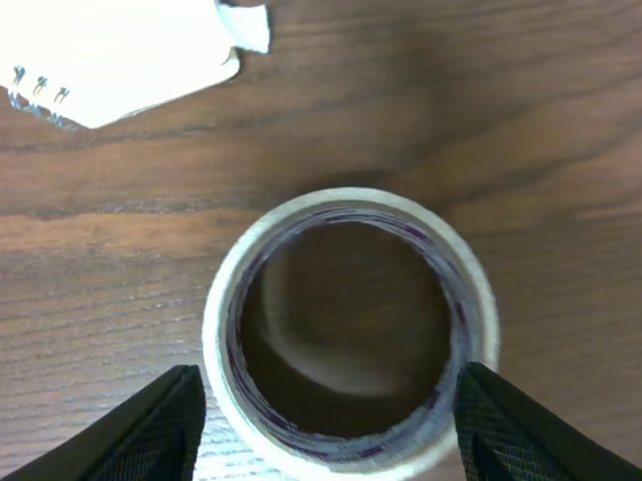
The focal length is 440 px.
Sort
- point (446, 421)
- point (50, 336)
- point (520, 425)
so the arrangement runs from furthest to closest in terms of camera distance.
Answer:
1. point (50, 336)
2. point (446, 421)
3. point (520, 425)

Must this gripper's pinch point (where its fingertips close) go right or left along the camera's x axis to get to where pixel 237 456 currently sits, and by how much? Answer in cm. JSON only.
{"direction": "left", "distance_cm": 2.9}

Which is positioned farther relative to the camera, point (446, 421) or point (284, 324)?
point (284, 324)

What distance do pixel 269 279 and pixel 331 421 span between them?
0.174 feet

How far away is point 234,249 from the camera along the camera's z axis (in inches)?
5.21

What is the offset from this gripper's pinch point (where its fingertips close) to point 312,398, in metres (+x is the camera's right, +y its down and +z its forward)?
(-0.004, 0.020, 0.054)

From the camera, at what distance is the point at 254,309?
15.3 cm

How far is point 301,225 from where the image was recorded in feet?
0.480

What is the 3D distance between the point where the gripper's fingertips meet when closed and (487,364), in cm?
5.9

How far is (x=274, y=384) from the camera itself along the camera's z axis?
15.0cm

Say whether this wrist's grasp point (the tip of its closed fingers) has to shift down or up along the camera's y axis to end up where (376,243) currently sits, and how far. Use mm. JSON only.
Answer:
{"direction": "up", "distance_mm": 33}

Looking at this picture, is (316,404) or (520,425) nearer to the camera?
(520,425)

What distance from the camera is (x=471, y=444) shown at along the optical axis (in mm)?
85

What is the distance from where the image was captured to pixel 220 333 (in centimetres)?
13.0

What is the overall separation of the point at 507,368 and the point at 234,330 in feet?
0.313

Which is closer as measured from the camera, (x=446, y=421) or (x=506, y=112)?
(x=446, y=421)

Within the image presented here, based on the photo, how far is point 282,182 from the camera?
6.30 inches

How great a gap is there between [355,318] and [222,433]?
2.33 inches

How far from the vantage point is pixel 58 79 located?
0.150m

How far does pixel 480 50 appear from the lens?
0.168 metres

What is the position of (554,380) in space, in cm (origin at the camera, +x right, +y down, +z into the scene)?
(8.2, 4.9, 15.1)

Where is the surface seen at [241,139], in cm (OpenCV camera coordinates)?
(-3.0, -3.8, 16.2)

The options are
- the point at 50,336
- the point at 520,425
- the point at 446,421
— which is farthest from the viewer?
the point at 50,336

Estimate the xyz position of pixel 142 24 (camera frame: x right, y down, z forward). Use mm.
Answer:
(-61, -74, 148)

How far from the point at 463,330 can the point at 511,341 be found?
22 mm

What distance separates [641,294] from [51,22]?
0.749 feet

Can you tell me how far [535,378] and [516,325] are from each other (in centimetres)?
1.9
